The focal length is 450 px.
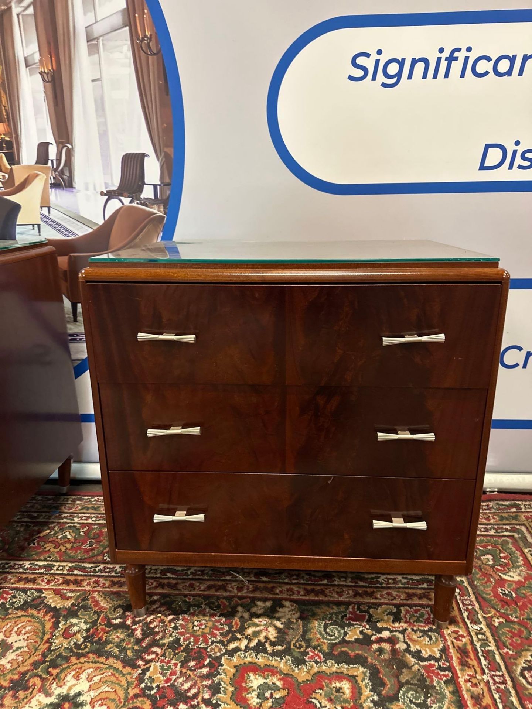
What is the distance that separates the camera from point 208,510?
106 centimetres

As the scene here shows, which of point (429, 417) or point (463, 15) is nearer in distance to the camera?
point (429, 417)

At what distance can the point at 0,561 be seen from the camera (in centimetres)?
134

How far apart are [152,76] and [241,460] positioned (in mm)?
1193

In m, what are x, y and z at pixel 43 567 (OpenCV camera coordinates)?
(-0.65, 0.62, 1.32)

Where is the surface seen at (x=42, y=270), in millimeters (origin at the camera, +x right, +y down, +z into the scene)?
(-673, -254, 1365)

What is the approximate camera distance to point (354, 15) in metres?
1.31

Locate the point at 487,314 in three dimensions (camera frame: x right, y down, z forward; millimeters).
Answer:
(436, -79, 894)

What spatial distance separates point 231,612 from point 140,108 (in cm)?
150

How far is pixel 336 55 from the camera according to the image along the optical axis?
52.7 inches

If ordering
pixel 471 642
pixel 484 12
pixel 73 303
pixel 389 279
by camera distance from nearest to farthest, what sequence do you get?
pixel 389 279 → pixel 471 642 → pixel 484 12 → pixel 73 303

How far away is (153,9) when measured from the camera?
1340 mm

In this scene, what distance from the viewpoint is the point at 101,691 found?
0.96m

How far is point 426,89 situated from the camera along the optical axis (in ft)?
4.45

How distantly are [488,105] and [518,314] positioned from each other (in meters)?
0.67

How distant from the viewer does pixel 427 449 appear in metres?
0.99

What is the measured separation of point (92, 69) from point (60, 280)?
26.3 inches

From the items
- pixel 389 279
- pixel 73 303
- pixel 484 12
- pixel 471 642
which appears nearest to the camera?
pixel 389 279

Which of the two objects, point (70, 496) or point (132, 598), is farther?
point (70, 496)

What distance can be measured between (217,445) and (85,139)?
1.12 meters

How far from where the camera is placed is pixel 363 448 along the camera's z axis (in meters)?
1.00

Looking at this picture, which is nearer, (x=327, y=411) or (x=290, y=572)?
(x=327, y=411)

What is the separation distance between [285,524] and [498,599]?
639 millimetres
